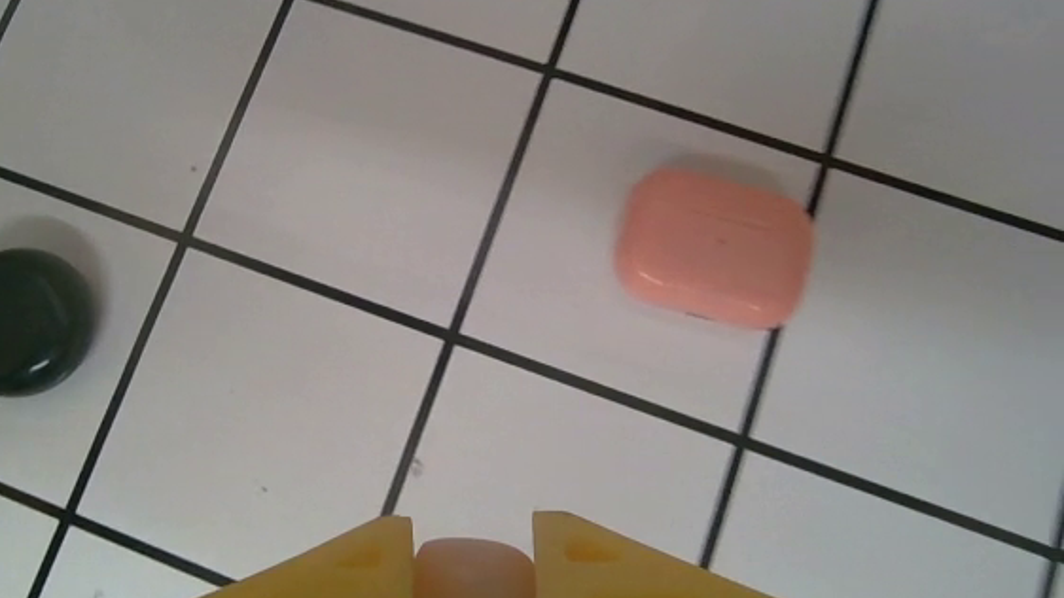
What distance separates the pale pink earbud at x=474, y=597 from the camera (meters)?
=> roughly 0.091 m
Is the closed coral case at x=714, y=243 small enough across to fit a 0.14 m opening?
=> yep
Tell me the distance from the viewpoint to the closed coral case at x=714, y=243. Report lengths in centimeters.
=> roughly 23.2 cm
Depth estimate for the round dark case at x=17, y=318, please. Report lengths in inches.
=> roughly 9.5 in
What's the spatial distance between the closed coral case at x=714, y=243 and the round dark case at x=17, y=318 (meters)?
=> roughly 0.224 m
